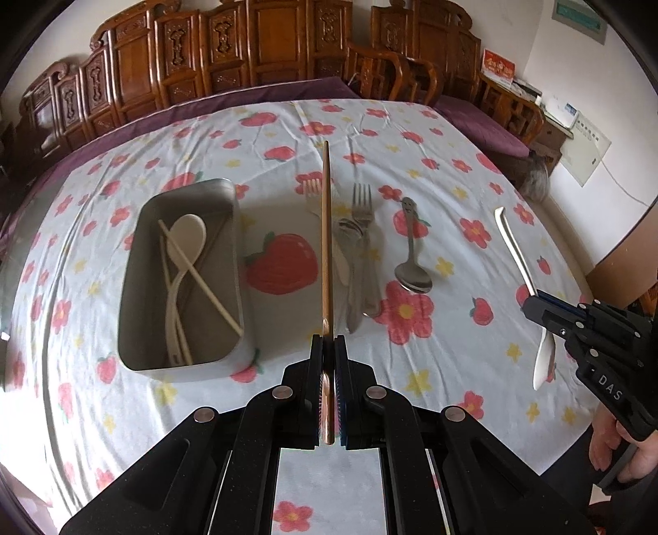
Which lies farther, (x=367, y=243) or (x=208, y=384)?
(x=367, y=243)

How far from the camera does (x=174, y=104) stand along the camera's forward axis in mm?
814

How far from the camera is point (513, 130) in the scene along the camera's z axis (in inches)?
34.41

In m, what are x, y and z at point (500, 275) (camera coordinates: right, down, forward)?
(0.230, -0.006, 0.282)

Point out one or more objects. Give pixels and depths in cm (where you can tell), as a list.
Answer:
- flowered tablecloth [432, 135]: 46.6 cm
- metal spoon [412, 263]: 28.0 cm
- grey box [181, 283]
- brown chopstick [326, 246]
- knife [357, 262]: 27.5 cm

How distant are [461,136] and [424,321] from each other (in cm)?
52.4

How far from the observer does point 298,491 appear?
6.18 inches

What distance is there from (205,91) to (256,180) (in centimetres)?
100.2

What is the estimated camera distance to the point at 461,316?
25.0 cm

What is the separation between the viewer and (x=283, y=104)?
49.2cm

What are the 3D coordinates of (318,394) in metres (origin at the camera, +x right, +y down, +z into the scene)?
(-0.003, 0.039, 0.081)

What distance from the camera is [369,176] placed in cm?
35.5

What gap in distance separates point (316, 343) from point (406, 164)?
377mm

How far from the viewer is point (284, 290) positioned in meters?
0.253

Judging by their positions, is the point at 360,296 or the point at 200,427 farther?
the point at 360,296

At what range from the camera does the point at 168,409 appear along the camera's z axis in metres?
0.180

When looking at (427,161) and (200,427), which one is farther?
(427,161)

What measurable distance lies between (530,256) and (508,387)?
8.79 inches
